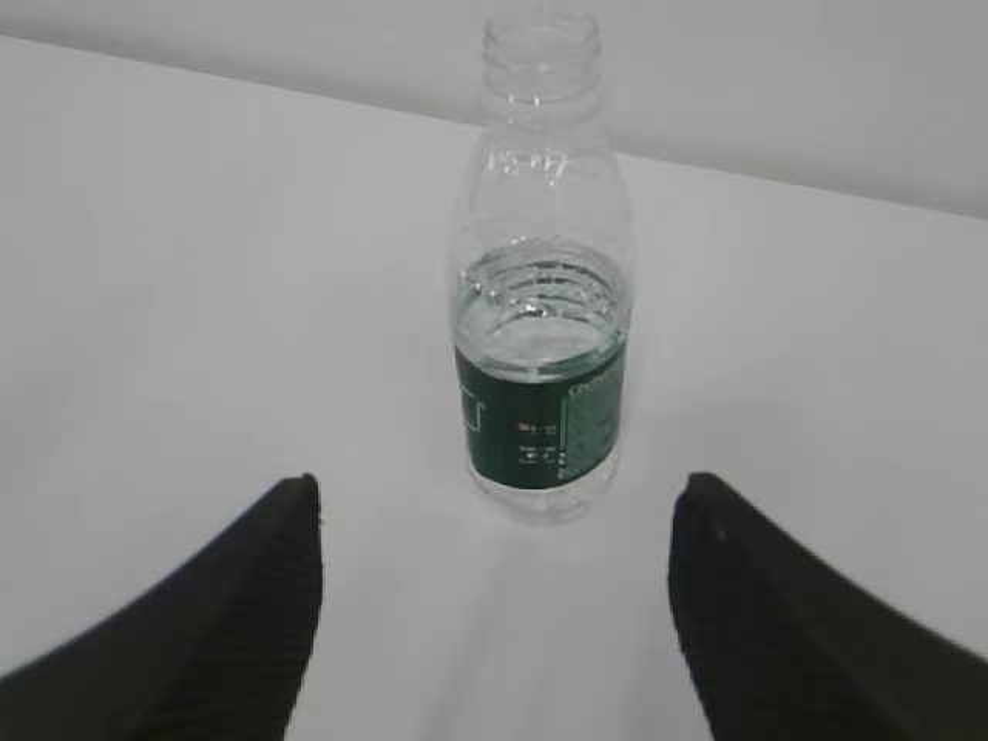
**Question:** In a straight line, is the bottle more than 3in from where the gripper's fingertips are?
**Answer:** Yes.

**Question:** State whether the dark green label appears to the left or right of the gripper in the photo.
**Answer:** Right.

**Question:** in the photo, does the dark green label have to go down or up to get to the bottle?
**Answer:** Up.

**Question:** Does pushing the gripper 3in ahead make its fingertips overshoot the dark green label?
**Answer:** No.

